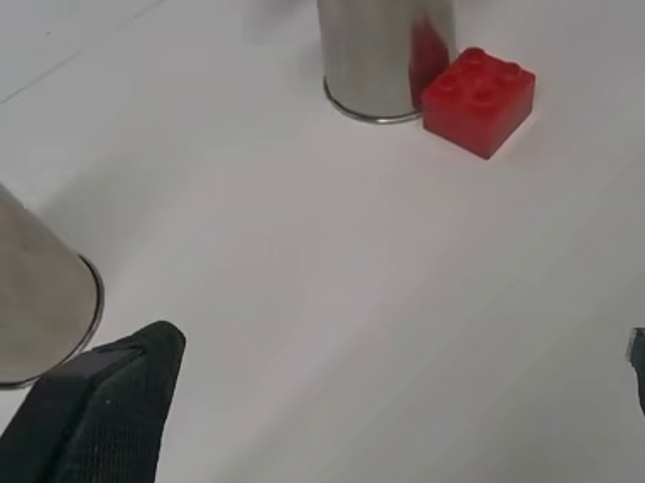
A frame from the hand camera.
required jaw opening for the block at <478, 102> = 0.035 meters.
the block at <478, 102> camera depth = 0.245 meters.
